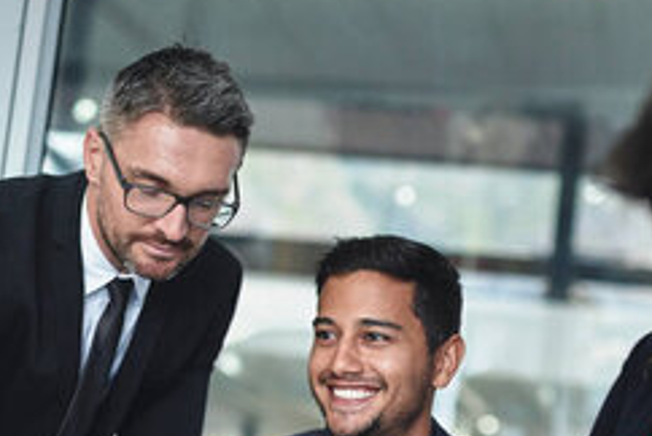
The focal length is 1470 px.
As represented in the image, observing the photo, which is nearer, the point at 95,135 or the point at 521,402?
the point at 95,135

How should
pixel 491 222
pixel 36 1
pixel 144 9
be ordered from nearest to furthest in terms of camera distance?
pixel 36 1
pixel 144 9
pixel 491 222

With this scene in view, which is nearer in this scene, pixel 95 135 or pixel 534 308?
pixel 95 135

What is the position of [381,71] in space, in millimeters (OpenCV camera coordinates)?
(242, -643, 6546)

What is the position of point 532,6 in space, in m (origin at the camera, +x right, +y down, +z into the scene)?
(0.87, -0.89, 6.30)

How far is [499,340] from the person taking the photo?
6.16 meters

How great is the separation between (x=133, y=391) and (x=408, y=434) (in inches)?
21.8

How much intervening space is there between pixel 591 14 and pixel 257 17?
1398mm

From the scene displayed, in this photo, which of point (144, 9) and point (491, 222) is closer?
point (144, 9)

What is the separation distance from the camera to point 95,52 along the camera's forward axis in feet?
14.5

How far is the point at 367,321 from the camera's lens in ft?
9.57

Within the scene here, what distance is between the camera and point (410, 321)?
116 inches

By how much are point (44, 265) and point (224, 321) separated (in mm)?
471

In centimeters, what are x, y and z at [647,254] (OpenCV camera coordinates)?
(134, 15, 613)

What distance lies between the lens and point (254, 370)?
18.7ft

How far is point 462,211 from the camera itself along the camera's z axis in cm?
649

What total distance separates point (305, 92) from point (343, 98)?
0.55 ft

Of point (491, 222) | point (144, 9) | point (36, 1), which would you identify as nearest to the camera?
point (36, 1)

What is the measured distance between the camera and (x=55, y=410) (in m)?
2.82

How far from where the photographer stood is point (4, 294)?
9.26ft

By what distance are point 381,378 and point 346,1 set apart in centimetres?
374

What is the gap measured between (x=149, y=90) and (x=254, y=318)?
3243 mm

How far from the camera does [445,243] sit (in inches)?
253
